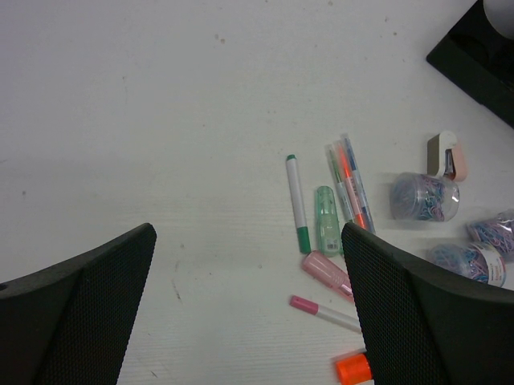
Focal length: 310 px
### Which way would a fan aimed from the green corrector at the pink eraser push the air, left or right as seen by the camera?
right

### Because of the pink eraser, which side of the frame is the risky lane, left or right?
right

